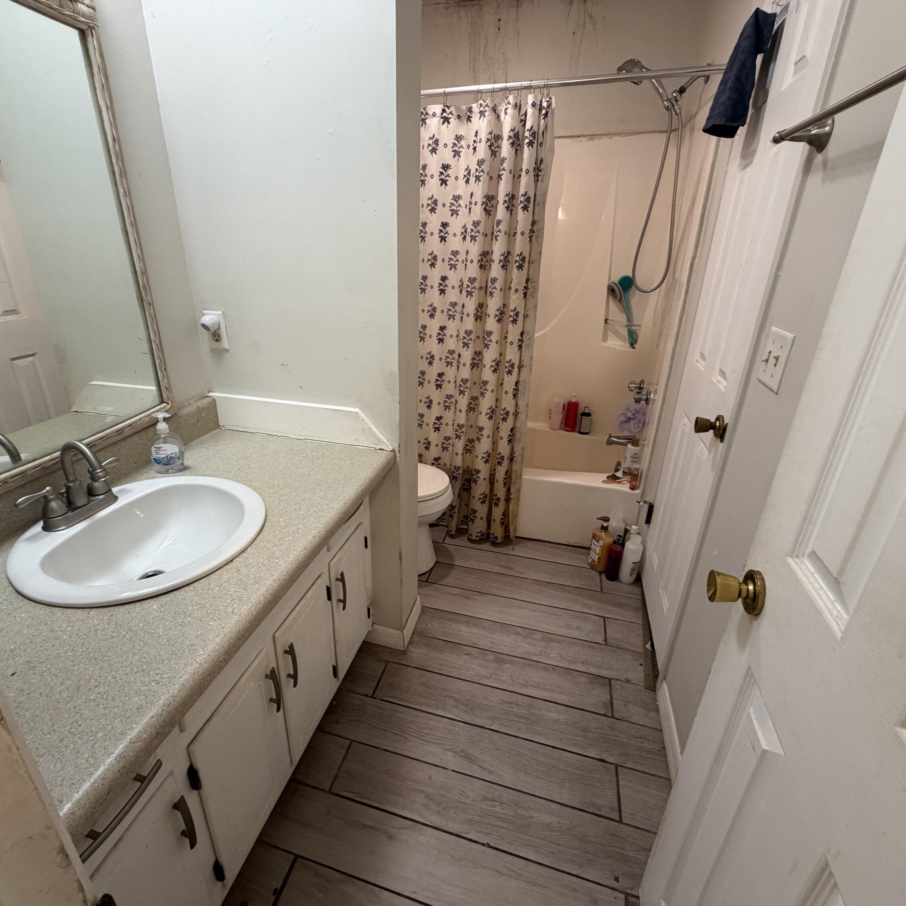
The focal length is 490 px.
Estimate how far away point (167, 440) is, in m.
1.275
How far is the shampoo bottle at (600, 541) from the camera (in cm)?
215.1
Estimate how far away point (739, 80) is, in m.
1.253
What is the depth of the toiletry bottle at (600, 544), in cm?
215.1
